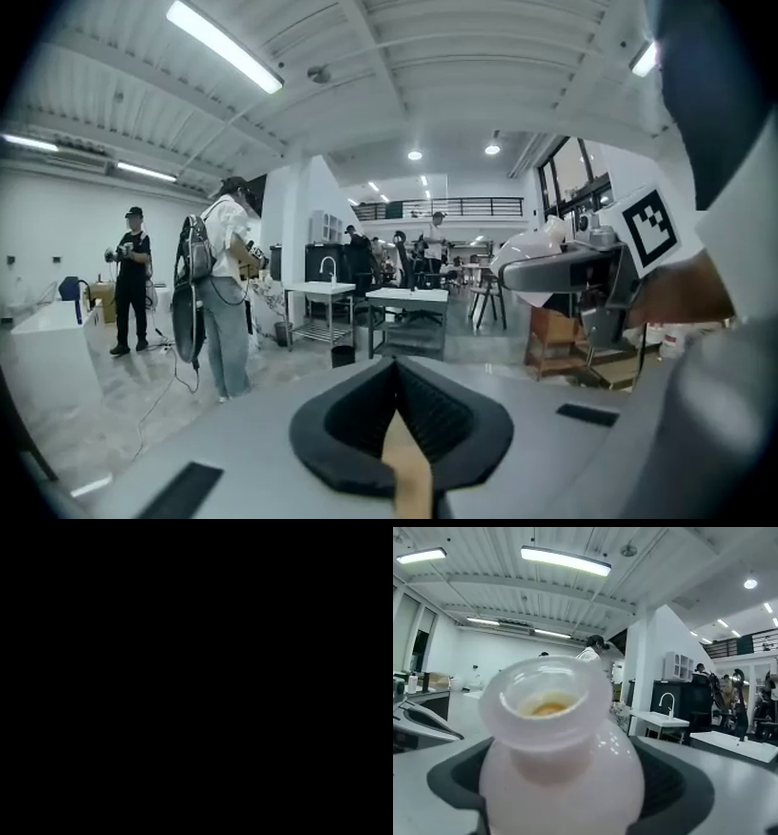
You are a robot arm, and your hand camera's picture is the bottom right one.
How far back from the lens is pixel column 663, row 683?
Answer: 2.22 meters
How far back from the lens is pixel column 479, row 661?
Answer: 4.65 meters
How far back from the lens is pixel column 501, row 562?
Answer: 1.72 meters
How far back from the lens is pixel column 698, row 687?
Answer: 1.83 meters
How far back from the lens is pixel column 621, row 582?
Answer: 2.13 meters
How far back from the lens is pixel column 628, row 592?
Answer: 2.40 meters
